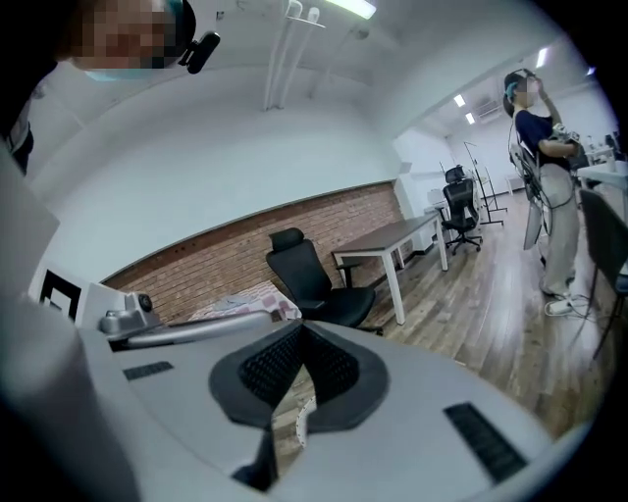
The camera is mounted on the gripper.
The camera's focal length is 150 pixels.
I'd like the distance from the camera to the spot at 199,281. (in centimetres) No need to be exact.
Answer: around 122 centimetres
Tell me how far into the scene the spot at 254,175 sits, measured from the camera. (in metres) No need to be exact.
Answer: around 1.33 metres
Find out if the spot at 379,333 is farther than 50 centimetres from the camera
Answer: yes
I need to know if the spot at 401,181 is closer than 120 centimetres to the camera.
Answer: no
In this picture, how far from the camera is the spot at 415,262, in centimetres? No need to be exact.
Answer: around 202 centimetres
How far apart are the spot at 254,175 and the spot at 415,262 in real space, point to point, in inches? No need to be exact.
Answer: around 99 inches
